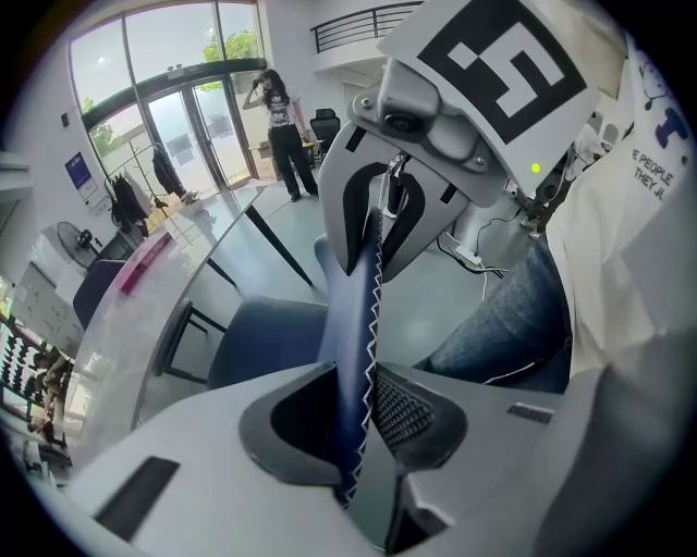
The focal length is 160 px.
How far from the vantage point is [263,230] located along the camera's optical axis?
2.164 feet

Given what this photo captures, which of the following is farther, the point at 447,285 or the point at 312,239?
the point at 312,239

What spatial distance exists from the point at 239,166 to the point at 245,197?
12.075 feet

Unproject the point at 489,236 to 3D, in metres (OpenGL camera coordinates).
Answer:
(1.450, 0.477, -1.351)

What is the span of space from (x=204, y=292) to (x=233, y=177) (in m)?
3.008

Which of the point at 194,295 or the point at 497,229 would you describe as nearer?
the point at 194,295

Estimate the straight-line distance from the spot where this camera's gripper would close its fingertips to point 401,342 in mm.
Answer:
854

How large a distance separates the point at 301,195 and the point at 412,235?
2.522 m

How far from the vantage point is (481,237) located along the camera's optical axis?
1.344 meters

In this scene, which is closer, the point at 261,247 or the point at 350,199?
the point at 350,199

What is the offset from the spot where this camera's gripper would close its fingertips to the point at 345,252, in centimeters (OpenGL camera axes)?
(-1.0, 7.9, -2.8)

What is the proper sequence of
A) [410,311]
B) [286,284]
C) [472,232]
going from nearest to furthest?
[410,311] < [286,284] < [472,232]

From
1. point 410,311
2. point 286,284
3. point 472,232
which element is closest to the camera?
point 410,311

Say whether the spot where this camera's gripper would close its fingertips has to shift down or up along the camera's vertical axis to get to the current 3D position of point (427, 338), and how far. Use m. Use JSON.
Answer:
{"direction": "down", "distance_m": 0.264}

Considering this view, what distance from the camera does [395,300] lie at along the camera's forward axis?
102.0 cm

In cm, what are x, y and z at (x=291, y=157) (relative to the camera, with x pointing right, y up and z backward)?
(-72.7, 162.1, -175.3)

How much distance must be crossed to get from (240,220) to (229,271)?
1026 mm

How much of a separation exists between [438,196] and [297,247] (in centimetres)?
143.7

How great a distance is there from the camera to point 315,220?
170.4 centimetres

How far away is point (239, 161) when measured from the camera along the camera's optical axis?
2636 millimetres

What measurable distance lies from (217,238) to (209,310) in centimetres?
112.4

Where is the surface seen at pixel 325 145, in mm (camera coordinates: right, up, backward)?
(-353, 2137, -2099)

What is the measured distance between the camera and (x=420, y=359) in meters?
0.792

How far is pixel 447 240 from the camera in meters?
1.337

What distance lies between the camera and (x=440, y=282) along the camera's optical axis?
1073 mm

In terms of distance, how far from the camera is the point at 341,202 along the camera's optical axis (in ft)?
0.399

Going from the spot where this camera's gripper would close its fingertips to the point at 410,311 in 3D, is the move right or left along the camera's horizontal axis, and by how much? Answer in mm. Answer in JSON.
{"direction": "right", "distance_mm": 373}
